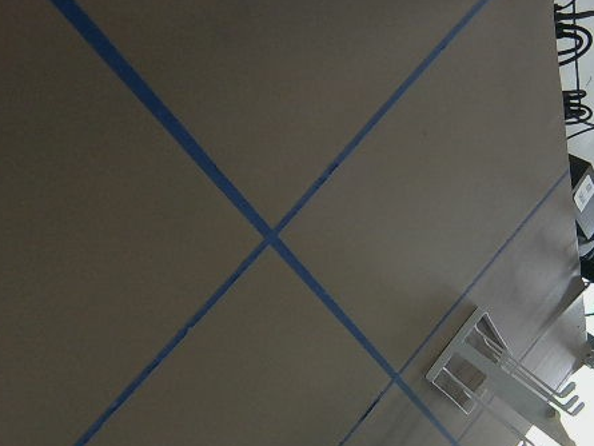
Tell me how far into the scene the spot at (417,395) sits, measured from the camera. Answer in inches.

36.1 in.

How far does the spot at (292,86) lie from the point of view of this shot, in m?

0.472 m.

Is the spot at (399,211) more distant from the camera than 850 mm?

Nope.

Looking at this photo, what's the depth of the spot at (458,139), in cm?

66.1 cm.

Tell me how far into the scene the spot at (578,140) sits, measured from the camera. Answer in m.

1.128 m.

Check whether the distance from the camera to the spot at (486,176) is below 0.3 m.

Nope.

